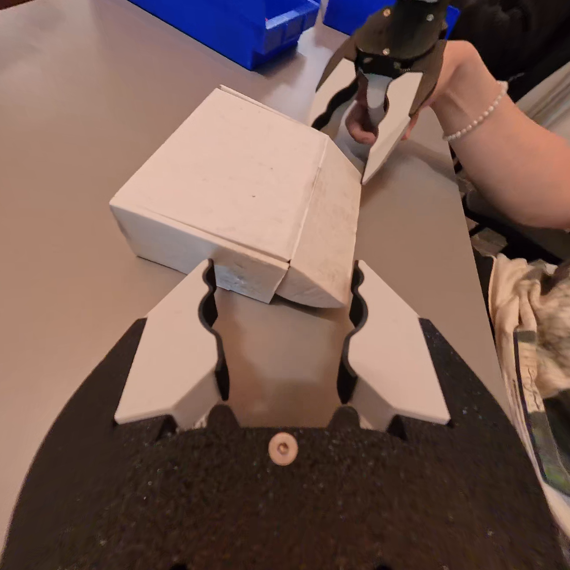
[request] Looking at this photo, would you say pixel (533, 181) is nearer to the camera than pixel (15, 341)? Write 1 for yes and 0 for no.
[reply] 0
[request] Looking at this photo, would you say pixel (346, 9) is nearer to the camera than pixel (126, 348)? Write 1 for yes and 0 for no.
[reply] 0
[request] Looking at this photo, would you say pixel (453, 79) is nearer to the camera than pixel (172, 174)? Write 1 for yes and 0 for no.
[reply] 0
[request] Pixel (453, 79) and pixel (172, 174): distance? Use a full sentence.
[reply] The 3D distance between pixel (453, 79) and pixel (172, 174) comes to 32 cm.
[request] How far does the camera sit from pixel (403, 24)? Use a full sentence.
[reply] In camera coordinates, pixel (403, 24) has a depth of 22 cm.
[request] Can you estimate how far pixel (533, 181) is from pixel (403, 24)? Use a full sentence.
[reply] Going straight from pixel (403, 24) to pixel (533, 181) covers 24 cm.
